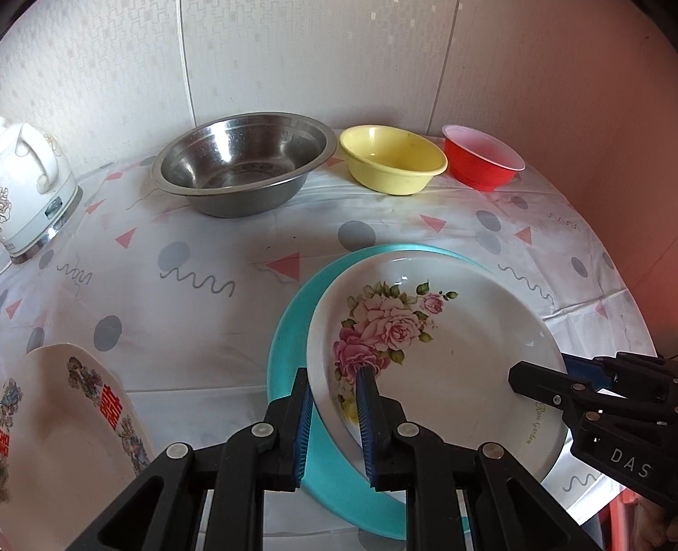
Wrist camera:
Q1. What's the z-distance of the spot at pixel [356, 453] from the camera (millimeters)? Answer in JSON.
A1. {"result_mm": 88}

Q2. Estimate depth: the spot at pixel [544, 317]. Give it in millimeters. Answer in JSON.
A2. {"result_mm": 202}

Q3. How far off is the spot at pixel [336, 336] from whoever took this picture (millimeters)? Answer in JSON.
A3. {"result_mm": 140}

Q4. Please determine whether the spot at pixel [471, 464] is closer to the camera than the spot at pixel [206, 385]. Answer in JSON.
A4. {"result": true}

